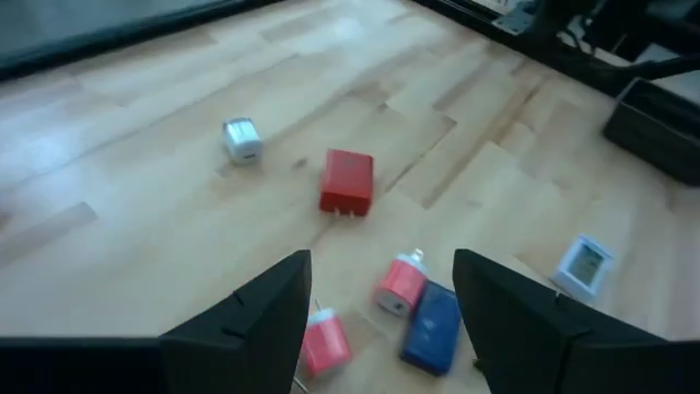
please estimate depth for the surface at (679, 289)
Measure in inches. Round it. Roughly 13 inches.
the surface at (341, 189) further from lens than the surface at (679, 239) no
Along the viewing direction, how far away is the surface at (539, 162) in inches? Round it. 17 inches or so.
Range to the surface at (22, 296) in inches? Round it. It's roughly 9 inches from the lens.
Estimate how far from the lens the surface at (389, 57) is. Measure in inches. Round it. About 21 inches.
Estimate the distance from the camera to the surface at (429, 241). Measure in inches. Round it. It's about 13 inches away.
